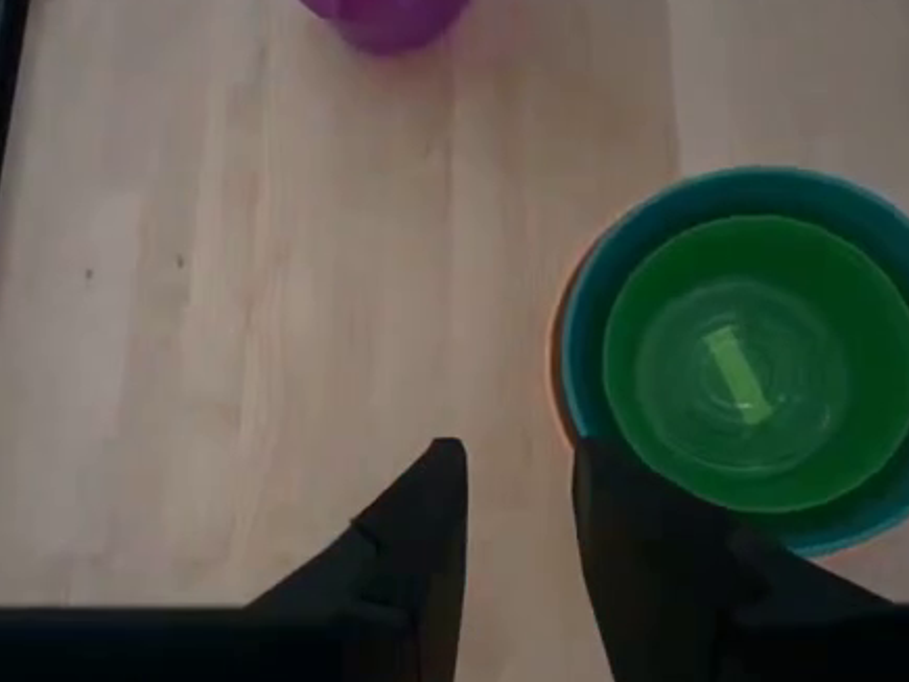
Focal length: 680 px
Operator: Do I correct left or right to get aligned with the lime green bowl located at (763, 358)?
Robot: Right.
Operator: Looking down the gripper's axis, how far ahead of the tips is the blue bowl located at (809, 197)?
Robot: 0.178 meters.
Operator: remaining end effector advance to the lime green bowl located at (763, 358)?
Robot: 0.183 meters.
